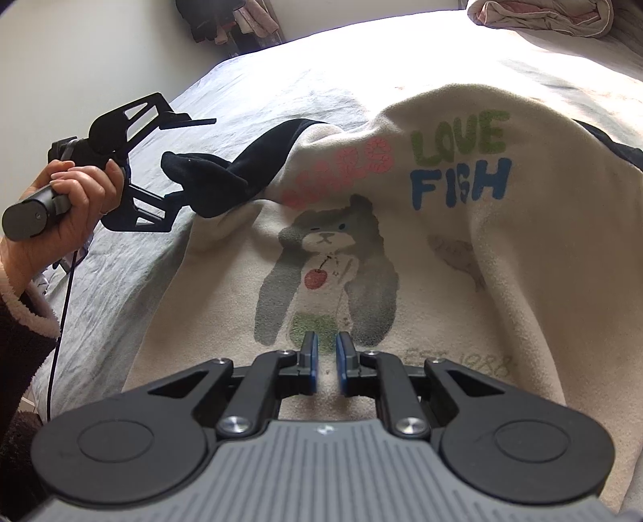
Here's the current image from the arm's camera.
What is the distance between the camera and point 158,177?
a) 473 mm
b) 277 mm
a) 473 mm

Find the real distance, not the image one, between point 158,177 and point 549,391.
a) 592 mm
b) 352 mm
a) 592 mm

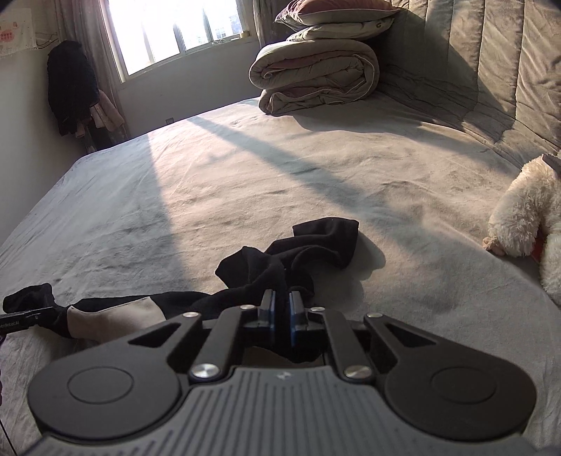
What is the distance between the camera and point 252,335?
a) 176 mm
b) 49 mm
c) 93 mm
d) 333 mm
c) 93 mm

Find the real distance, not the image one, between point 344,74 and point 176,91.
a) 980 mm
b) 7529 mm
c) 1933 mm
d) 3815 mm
c) 1933 mm

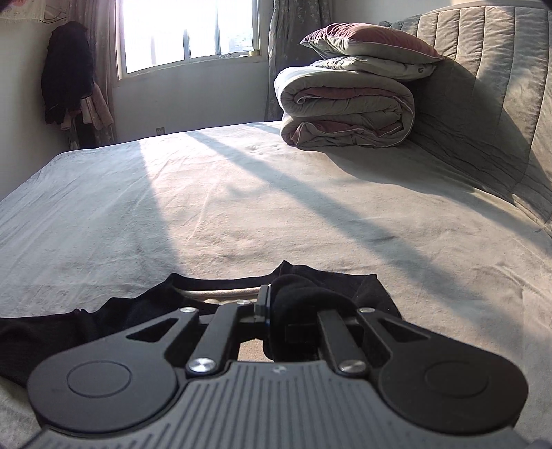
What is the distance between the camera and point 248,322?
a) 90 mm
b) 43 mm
a) 90 mm

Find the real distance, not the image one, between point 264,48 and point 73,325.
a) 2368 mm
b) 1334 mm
a) 2368 mm

